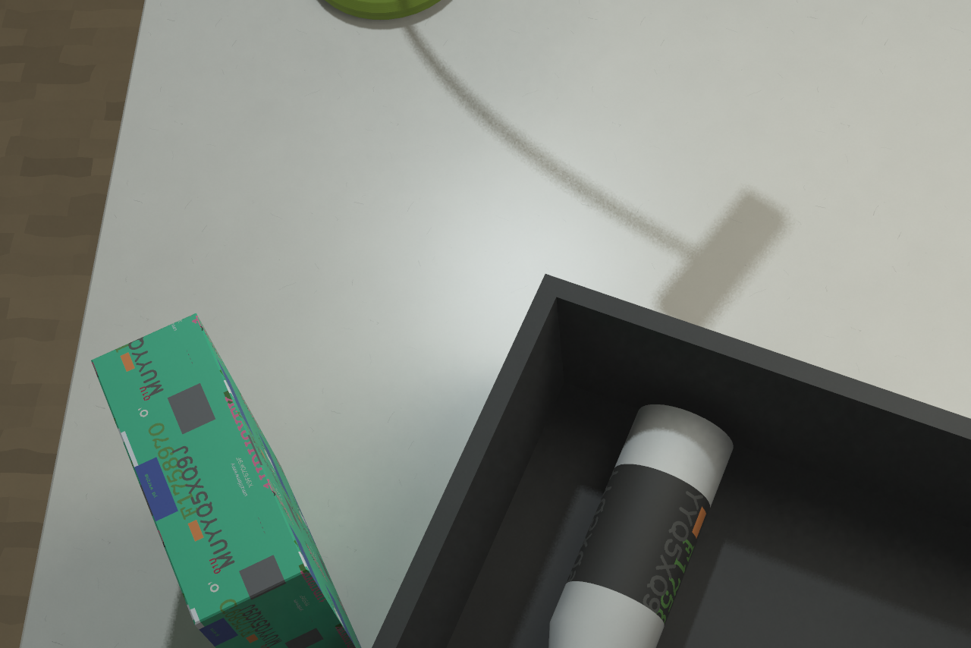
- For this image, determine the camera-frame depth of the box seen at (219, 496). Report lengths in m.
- 0.727 metres
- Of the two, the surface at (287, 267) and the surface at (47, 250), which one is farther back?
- The surface at (47, 250)
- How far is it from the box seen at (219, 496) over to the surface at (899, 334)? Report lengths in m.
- 0.461 metres
